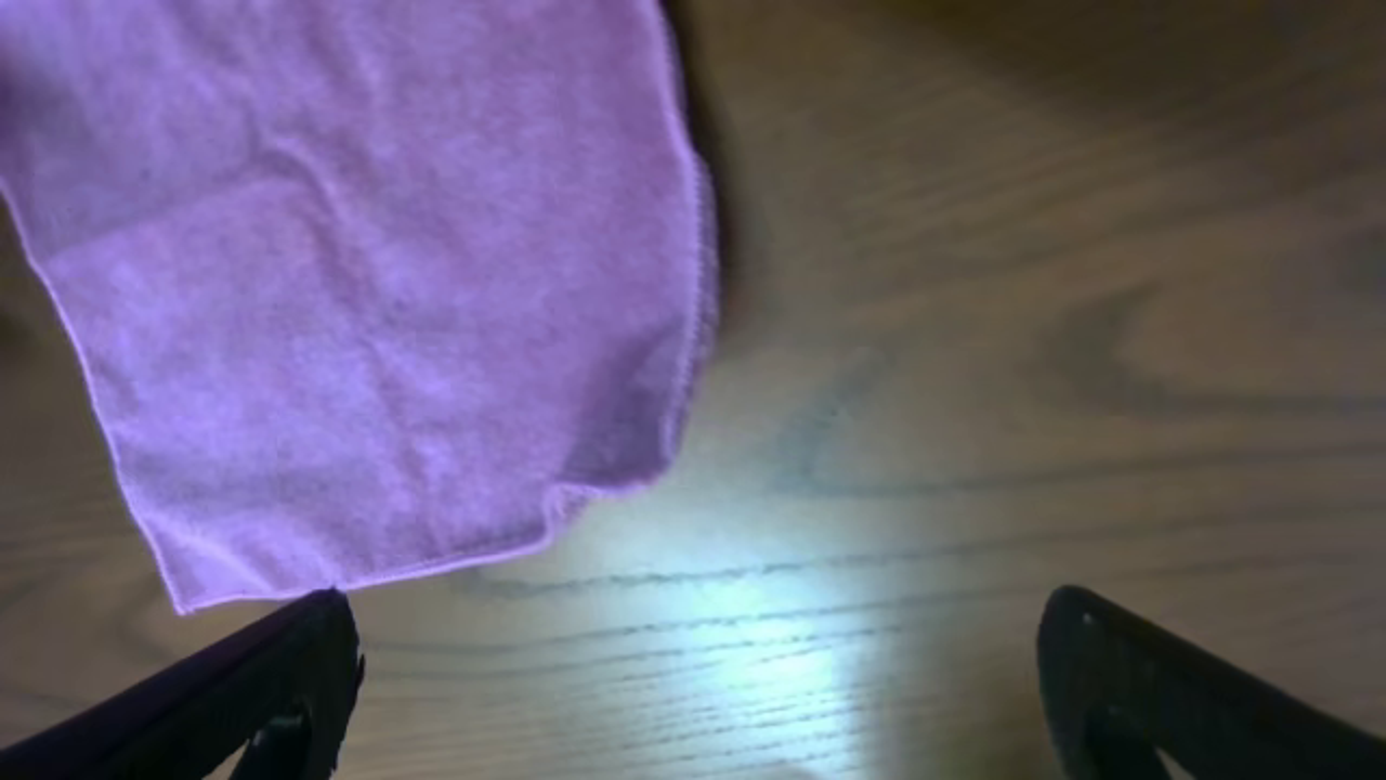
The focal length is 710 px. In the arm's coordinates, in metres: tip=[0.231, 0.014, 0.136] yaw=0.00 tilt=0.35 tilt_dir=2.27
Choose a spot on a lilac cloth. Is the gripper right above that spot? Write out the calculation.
Lilac cloth: at (358, 204)
Going straight down, the gripper lands at: (789, 418)
Gap right in the picture ≈ -0.161 m
Gap up in the picture ≈ 0.073 m
Picture right, in the arm's axes = (cos(yaw), sin(yaw)) = (cos(0.00), sin(0.00)) = (1.000, 0.000)
Picture up, in the arm's axes = (-sin(yaw), cos(yaw)) = (0.000, 1.000)
Move = gap right × picture right + gap up × picture up = -0.161 × (1.000, 0.000) + 0.073 × (0.000, 1.000) = (-0.161, 0.073) m
Target = tip + move = (0.231, 0.014) + (-0.161, 0.073) = (0.070, 0.087) m
Distance to move = √((-0.161)² + 0.073²) = 0.177 m
Lined up (within 0.02 m)? 0.177 ≥ 0.02, so no
